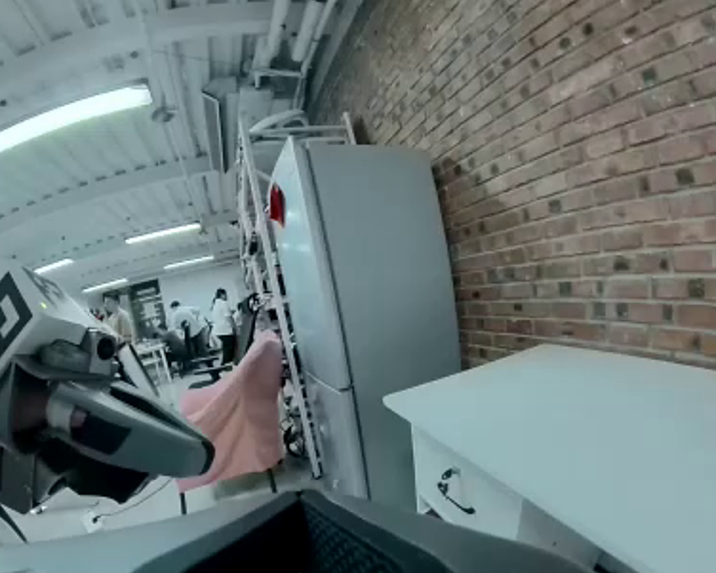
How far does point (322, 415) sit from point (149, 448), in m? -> 1.116m
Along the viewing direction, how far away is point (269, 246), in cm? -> 136.7cm
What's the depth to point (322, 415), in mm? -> 1134mm
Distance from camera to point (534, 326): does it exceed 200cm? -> nope
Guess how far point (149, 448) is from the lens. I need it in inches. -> 4.6in
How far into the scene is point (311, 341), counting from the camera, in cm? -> 110.6cm
